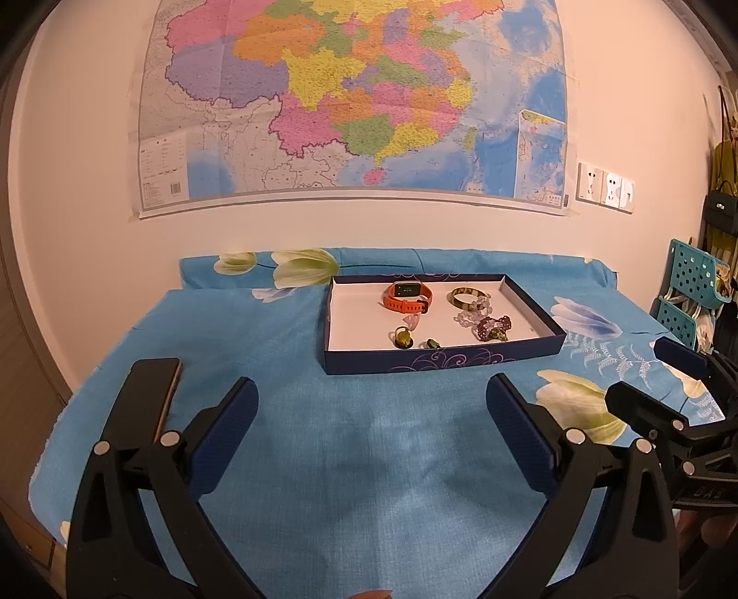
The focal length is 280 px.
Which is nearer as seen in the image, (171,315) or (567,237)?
(171,315)

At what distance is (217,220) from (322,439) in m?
0.448

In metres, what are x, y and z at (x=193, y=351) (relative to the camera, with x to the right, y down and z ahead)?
(-0.221, 0.067, 0.299)

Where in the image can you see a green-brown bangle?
(467,297)

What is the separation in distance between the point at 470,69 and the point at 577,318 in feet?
1.574

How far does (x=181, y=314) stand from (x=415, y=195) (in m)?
0.444

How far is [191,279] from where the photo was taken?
0.490 meters

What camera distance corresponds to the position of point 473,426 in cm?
22.6

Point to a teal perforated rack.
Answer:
(687, 295)

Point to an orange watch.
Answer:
(408, 297)

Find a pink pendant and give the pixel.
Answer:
[411, 321]

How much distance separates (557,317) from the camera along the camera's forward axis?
0.386 m

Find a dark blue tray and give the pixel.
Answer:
(443, 360)

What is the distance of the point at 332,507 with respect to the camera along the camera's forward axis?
0.520ft

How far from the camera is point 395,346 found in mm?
332

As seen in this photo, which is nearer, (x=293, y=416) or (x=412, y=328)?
(x=293, y=416)

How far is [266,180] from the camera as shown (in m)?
0.450

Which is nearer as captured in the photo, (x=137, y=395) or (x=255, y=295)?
(x=137, y=395)

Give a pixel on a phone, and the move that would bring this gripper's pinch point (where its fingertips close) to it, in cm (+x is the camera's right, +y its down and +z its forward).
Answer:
(162, 392), offset (-21.8, 6.4, 9.4)

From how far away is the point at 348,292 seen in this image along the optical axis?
44.1 centimetres

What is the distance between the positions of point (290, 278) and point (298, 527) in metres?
0.420

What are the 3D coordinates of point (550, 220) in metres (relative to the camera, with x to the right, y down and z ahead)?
(0.389, -0.168, 0.513)

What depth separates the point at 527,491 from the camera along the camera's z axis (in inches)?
6.22
